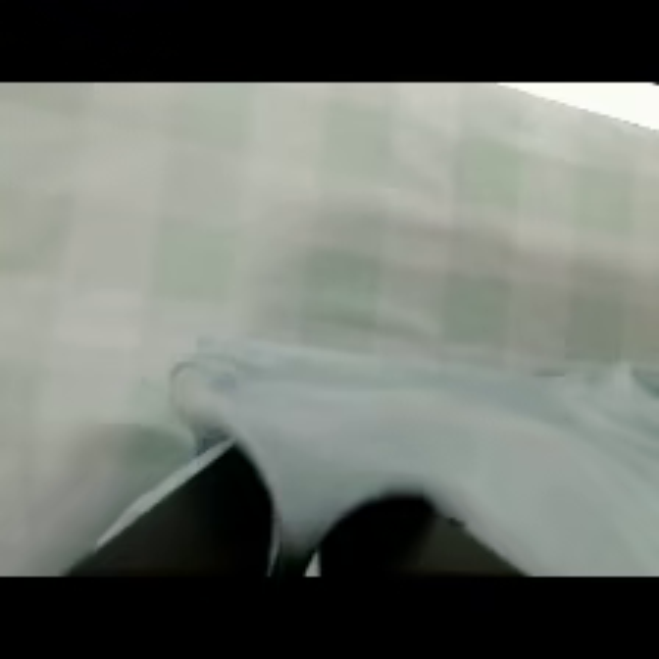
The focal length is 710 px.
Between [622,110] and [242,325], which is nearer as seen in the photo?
[242,325]

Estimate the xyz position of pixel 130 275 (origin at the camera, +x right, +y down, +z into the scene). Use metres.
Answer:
(-0.083, -0.031, 0.332)

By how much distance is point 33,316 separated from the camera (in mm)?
318

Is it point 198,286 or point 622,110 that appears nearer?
point 198,286

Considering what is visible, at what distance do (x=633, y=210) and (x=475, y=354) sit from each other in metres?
0.14

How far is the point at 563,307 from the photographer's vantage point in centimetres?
39.7

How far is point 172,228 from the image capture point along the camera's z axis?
34.0 centimetres

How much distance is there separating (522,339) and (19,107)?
280mm

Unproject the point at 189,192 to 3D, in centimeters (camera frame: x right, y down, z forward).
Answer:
(-5.7, -7.2, 34.4)

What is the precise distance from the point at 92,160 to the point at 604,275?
286 millimetres

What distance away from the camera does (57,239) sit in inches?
12.76

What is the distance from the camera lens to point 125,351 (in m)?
0.33

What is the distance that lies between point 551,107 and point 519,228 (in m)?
0.08

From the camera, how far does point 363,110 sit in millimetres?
376

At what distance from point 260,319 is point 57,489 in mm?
122

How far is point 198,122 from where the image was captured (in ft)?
1.15

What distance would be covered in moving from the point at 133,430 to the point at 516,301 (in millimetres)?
215

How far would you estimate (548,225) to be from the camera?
40.0cm

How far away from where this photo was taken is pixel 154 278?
33.5 centimetres

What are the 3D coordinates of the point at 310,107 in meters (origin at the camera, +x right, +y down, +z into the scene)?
(0.002, -0.121, 0.367)
